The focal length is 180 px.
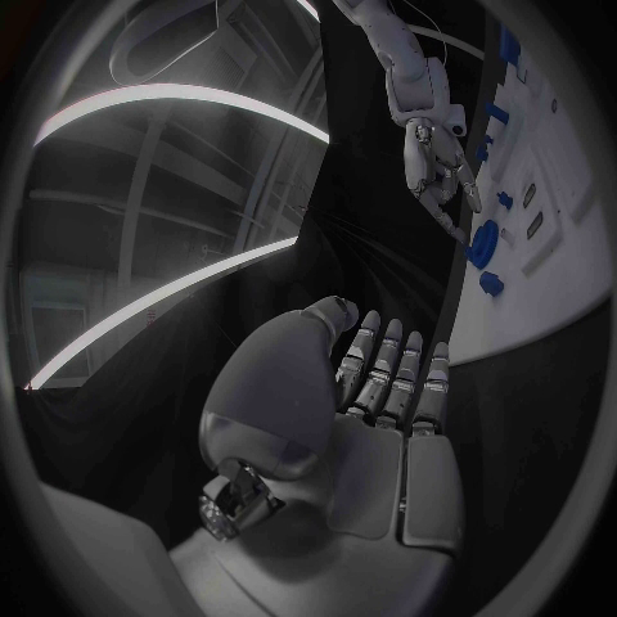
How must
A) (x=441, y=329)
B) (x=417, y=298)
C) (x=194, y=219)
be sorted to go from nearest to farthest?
1. (x=441, y=329)
2. (x=417, y=298)
3. (x=194, y=219)

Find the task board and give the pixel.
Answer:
(566, 232)

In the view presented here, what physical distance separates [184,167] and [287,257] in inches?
59.13

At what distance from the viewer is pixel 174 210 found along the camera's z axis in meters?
1.551

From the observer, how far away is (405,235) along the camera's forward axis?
104.8cm

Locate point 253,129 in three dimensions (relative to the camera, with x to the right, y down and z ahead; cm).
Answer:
(-79.7, -199.7, 186.7)

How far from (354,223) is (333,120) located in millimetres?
788

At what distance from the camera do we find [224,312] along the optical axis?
0.786 metres

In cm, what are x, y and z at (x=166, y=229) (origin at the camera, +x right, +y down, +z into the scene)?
(-174.9, -77.7, 161.2)

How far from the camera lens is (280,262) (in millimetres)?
1240

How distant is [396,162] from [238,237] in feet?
7.300

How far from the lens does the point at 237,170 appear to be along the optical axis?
6.514 ft

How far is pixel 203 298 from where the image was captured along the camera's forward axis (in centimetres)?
82.3

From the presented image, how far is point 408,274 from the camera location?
988mm

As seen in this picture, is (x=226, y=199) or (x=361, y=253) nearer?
(x=361, y=253)

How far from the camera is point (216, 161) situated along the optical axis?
5.597ft

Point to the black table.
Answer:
(514,426)

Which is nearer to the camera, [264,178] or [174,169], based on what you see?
[174,169]

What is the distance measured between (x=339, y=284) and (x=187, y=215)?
1.990 metres
